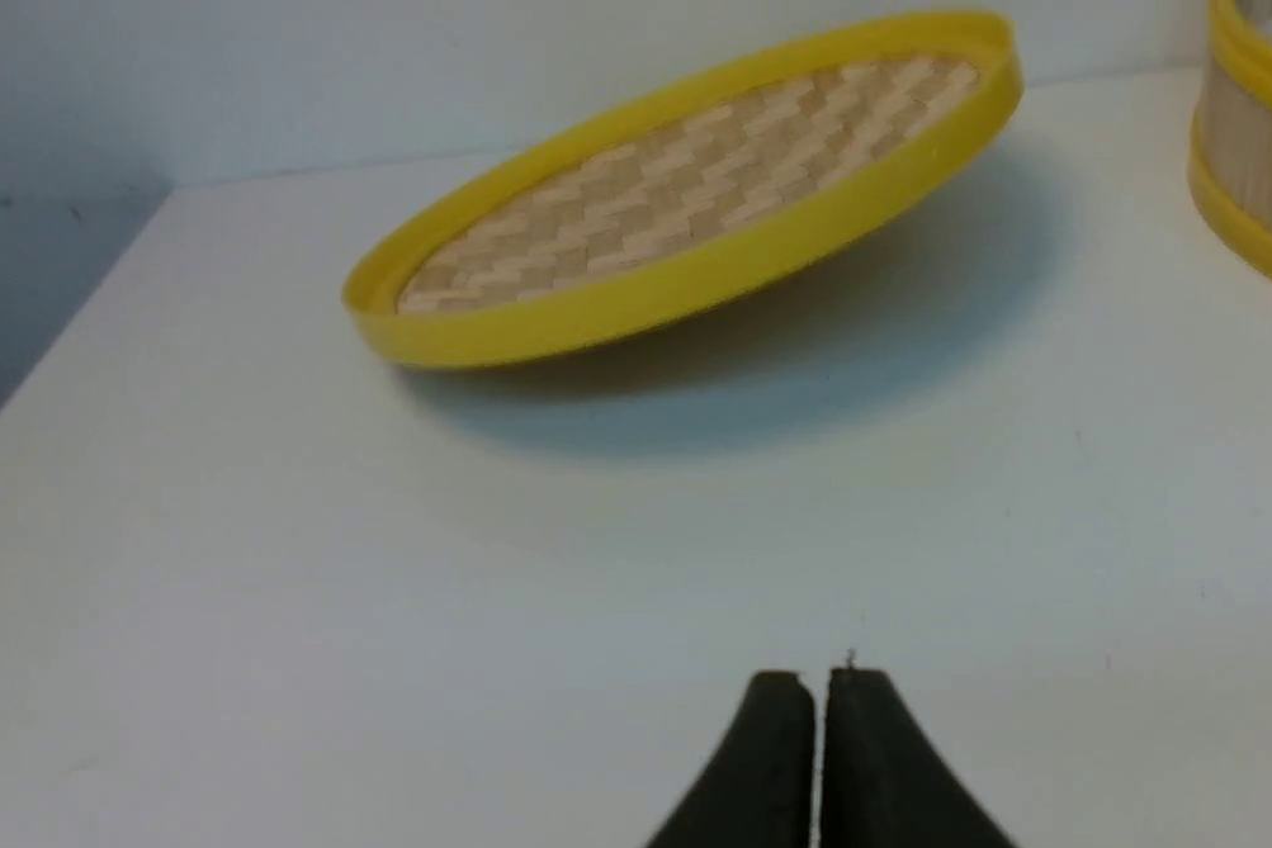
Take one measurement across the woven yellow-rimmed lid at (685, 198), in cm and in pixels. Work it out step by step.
Physical span ≈ 22.7 cm
Edge pixels: (363, 334), (1014, 60)
Span in pixels = √((1014 − 363)² + (334 − 60)²) = 706 px
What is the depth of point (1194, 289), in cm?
41.1
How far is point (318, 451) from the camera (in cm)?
38.8
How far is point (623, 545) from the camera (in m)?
0.340
